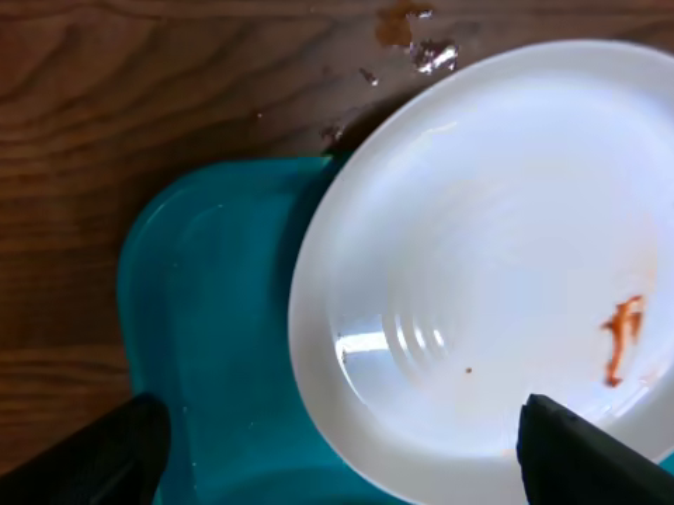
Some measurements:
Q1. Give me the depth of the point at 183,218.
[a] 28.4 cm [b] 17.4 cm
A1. b

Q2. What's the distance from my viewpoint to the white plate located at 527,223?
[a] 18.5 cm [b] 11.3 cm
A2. a

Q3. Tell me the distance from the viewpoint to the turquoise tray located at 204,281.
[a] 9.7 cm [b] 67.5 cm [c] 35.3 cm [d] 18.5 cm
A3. d

